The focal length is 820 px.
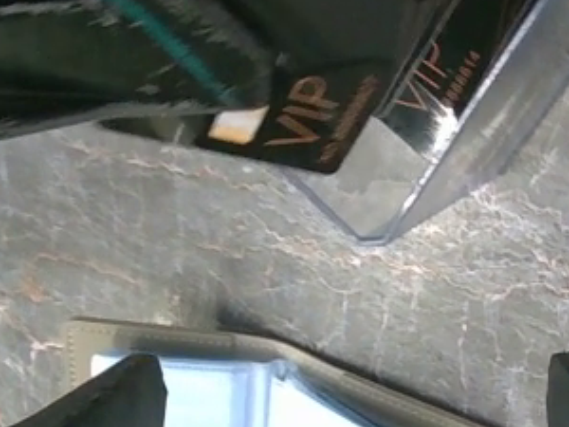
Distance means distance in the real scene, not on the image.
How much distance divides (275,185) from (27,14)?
13.8 cm

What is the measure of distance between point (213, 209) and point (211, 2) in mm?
147

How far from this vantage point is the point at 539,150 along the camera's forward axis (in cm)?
21.2

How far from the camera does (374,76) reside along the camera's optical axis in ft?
0.543

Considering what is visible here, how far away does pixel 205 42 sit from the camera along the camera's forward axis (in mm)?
147

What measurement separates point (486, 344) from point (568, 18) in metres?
0.094

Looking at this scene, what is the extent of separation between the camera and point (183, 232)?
29.8cm

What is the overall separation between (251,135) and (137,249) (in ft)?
0.508

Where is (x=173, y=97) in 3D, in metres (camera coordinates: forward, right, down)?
(0.156, -0.020, -0.021)

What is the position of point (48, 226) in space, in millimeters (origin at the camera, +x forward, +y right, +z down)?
(343, -95, 6)

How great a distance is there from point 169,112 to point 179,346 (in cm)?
13.9

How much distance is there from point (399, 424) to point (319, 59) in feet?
0.452

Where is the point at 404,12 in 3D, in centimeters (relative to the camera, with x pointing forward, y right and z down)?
(15.7, 2.3, -3.8)

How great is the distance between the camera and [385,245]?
248 millimetres

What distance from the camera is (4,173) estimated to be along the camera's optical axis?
1.151ft

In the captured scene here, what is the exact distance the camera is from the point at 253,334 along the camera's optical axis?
11.43 inches

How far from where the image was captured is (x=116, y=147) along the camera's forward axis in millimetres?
307

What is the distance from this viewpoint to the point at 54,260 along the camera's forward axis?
34.7 centimetres
